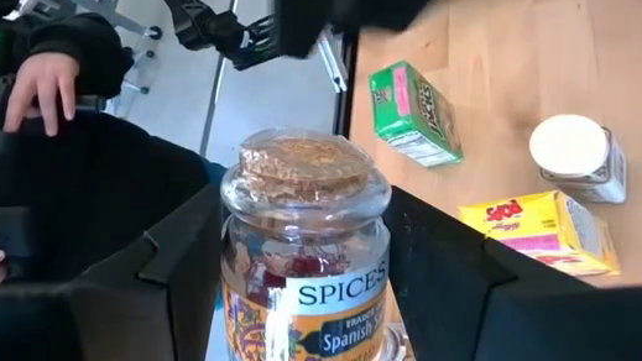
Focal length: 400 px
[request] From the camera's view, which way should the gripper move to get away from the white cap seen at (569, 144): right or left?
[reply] left
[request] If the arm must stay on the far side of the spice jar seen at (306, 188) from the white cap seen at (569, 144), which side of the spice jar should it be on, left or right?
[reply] left
